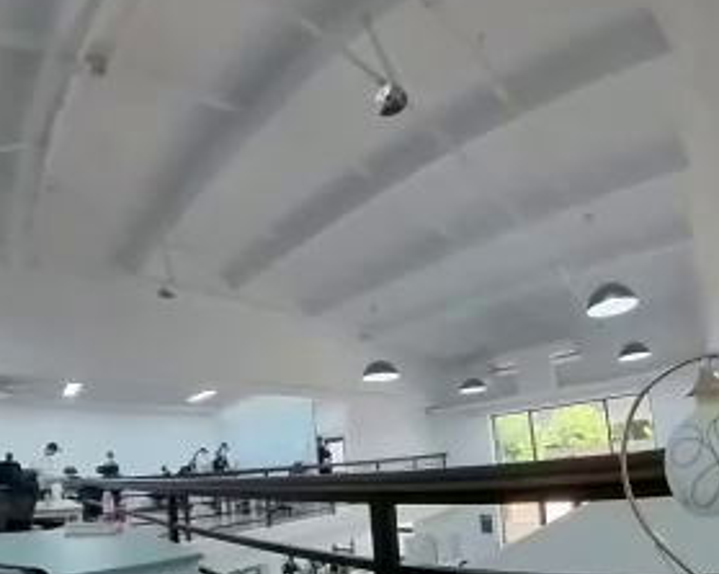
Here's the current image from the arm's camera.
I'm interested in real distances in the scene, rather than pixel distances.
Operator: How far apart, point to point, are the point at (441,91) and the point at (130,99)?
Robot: 2.36m
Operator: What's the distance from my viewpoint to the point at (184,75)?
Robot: 2.72m
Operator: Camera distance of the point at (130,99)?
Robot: 2.74m
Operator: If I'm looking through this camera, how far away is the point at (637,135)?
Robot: 3.40m
